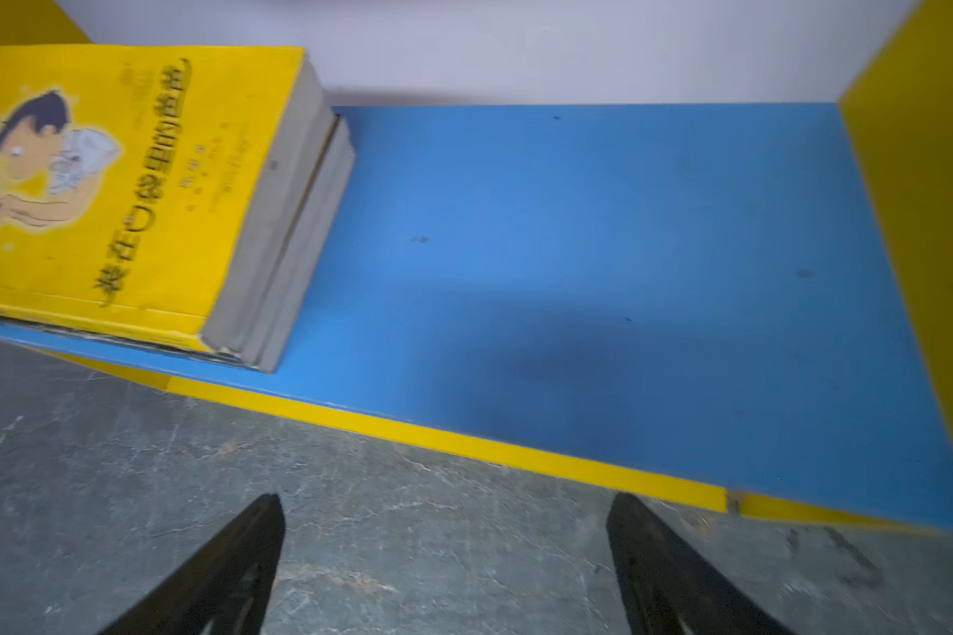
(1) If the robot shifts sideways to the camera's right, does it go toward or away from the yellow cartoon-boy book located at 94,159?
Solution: Away from
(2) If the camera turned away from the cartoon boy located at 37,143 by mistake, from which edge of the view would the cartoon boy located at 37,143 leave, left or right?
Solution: Left
